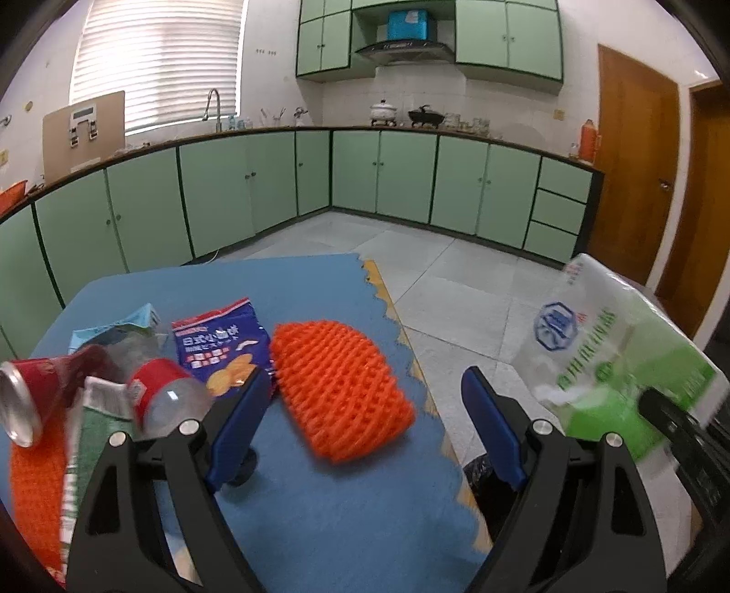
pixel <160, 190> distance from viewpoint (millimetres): 1089
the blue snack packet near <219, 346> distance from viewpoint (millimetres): 230
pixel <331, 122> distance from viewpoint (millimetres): 2542
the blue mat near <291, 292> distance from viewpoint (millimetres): 323
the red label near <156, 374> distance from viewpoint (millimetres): 133
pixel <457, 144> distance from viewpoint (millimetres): 1632
